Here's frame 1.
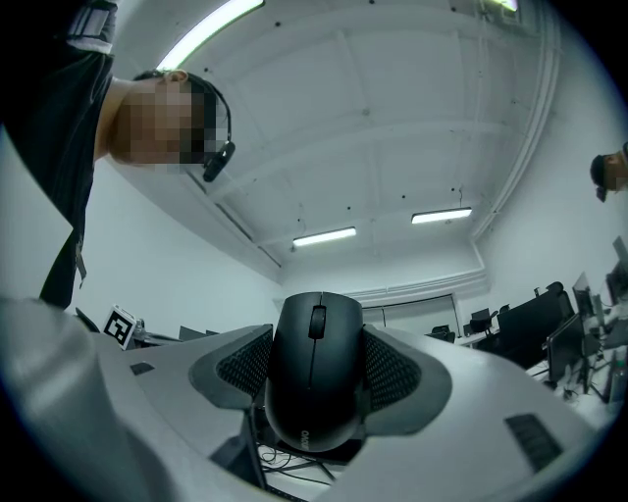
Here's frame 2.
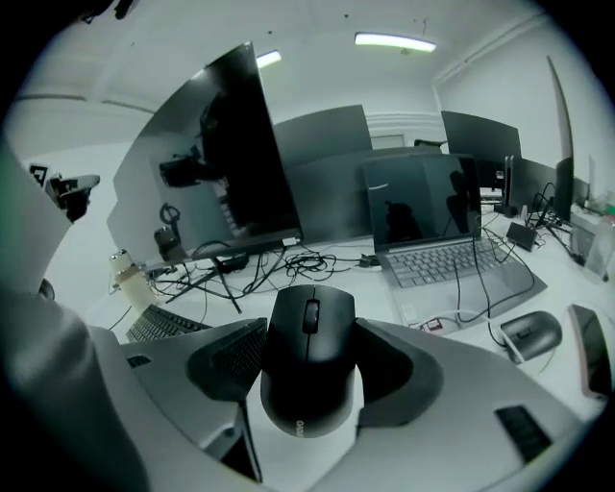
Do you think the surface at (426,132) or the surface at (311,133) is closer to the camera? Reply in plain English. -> The surface at (311,133) is nearer.
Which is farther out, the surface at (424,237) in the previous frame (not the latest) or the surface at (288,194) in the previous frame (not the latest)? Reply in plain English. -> The surface at (424,237) in the previous frame (not the latest) is the more distant one.
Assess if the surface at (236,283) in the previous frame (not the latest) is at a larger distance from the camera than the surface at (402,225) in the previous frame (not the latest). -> No.
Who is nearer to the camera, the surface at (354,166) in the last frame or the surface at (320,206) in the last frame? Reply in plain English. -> Closer: the surface at (354,166) in the last frame
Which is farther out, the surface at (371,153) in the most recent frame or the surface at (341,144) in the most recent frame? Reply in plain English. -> Probably the surface at (341,144) in the most recent frame.
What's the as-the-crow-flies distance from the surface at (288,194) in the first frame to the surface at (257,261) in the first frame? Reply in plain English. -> Looks like 1.89 metres.
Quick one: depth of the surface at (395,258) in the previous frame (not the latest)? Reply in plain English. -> Roughly 3.44 metres.
